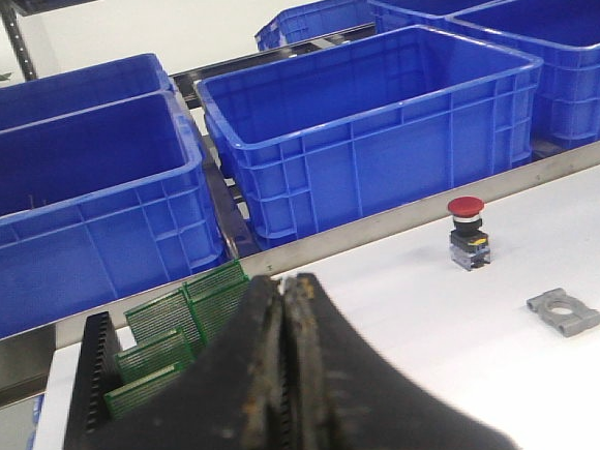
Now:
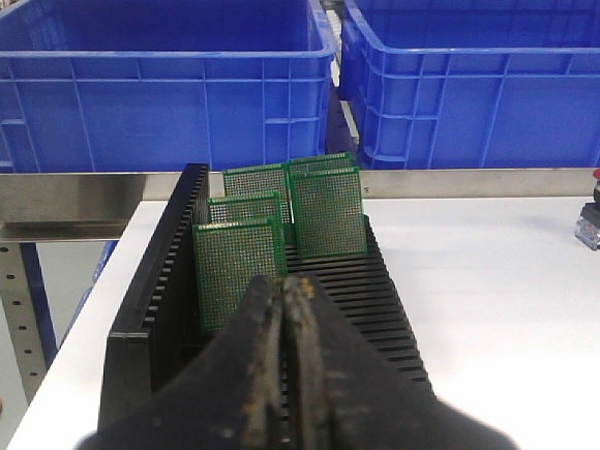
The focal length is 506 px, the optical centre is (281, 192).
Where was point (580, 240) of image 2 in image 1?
[457, 263]
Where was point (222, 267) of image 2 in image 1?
hidden
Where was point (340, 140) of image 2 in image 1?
[235, 224]
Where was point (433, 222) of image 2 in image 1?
[335, 284]
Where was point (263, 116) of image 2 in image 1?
[152, 235]
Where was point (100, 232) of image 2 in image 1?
[24, 389]
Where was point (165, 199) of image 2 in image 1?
[78, 341]
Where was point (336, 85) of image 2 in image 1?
[219, 165]
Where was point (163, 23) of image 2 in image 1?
[32, 156]
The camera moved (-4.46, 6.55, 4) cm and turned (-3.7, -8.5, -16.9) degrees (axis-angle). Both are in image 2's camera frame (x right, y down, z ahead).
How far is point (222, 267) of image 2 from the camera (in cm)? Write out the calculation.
In image 1: hidden, so can't triangulate
Depth ≈ 36.9 cm
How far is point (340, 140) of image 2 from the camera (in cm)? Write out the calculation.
In image 1: (235, 224)
Lens distortion: small
Without the rotation = (235, 224) rotated by (3.7, 8.5, 16.9) degrees = (307, 188)
Parallax in y = 188 - 140 = 48 px
Pixels from centre = 188 - 192 = -4 px
Depth = (focal length · move down - pixels from centre · move ahead) / parallax = (506 · 6.55 - (-4) · 4) / 48 = (3314.3 - (-16)) / 48 = 3330.3 / 48 = 69.4 cm
